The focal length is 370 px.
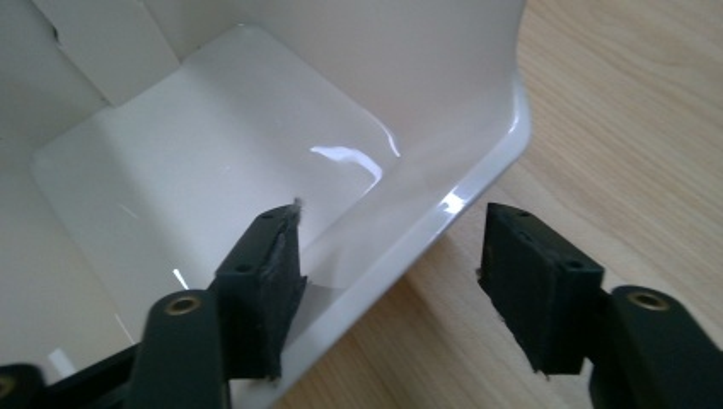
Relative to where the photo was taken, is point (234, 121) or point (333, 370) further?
point (234, 121)

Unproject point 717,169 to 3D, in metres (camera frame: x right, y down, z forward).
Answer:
(0.146, -0.014, 0.151)

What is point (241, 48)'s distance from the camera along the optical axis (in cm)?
19.7

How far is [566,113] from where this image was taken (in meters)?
0.167

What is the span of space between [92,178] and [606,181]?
8.81 inches

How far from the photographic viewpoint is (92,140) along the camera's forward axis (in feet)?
0.581

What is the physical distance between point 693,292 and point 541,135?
79 mm

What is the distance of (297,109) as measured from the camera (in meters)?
0.178

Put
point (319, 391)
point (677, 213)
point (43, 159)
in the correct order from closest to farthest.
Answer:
point (319, 391) → point (677, 213) → point (43, 159)

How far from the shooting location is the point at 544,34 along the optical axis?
18.9cm

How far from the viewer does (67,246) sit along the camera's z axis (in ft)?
0.503

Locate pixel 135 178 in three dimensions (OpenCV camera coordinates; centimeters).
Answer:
(-10.2, -1.2, 16.7)

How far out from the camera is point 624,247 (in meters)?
0.139

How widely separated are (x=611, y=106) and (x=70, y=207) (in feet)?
0.808

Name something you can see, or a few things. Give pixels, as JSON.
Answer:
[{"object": "white wall", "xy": [427, 212]}]

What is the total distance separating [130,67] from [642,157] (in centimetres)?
23.7

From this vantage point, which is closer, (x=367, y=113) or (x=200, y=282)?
(x=200, y=282)

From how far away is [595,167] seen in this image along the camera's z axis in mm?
154
